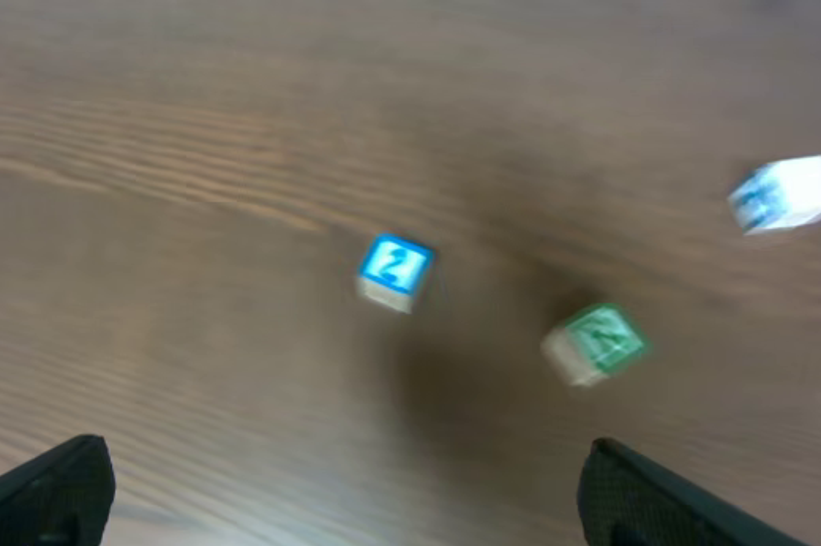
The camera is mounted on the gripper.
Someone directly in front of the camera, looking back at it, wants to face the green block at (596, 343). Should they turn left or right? left
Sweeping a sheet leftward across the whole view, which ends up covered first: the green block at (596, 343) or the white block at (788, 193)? the white block
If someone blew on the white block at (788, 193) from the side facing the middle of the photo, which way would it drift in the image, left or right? right
